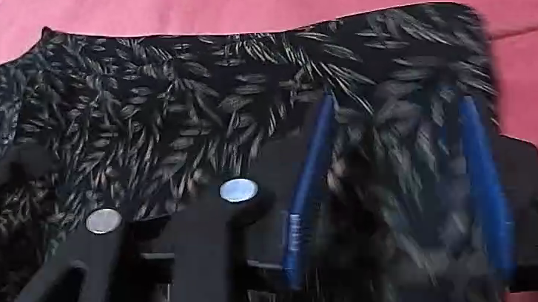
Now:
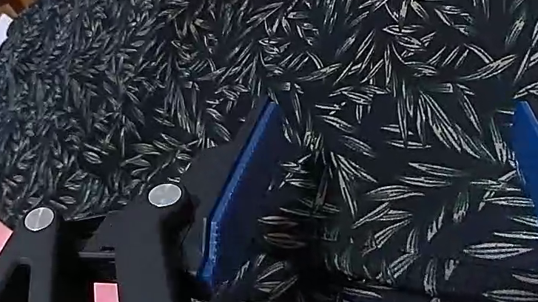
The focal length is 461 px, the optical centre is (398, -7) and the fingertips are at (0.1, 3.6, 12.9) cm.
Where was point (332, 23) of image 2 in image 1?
[133, 189]
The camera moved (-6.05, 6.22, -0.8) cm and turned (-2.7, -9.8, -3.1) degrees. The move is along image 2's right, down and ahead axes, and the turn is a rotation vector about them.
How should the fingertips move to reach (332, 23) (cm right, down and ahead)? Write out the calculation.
In image 1: (133, 189)
Lens distortion: too large to triangulate
Estimated depth ≈ 18.4 cm
Right of the camera = (x - centre x) × depth / focal length = (332 - 398) × 18.4 / 461 = -2.6 cm
Down from the camera = (y - centre y) × depth / focal length = (23 - (-7)) × 18.4 / 461 = 1.2 cm
Offset = (right, down, depth) - fingertips = (-2.6, 1.2, 18.4) - (0.1, 3.6, 12.9) = (-2.7, -2.4, 5.5) cm
Between the fingers? no
